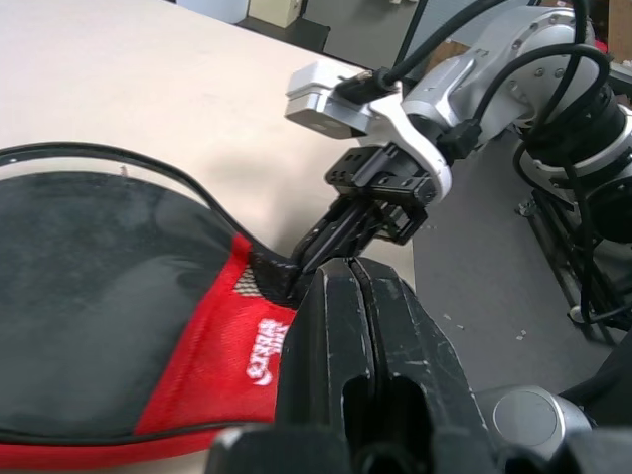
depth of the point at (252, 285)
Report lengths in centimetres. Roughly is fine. 22 cm
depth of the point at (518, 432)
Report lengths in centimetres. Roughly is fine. 29 cm
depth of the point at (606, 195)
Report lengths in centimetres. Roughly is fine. 27 cm
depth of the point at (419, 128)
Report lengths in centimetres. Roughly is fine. 23 cm
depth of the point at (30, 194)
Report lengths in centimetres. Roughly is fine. 22 cm
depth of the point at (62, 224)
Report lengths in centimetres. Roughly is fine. 21 cm
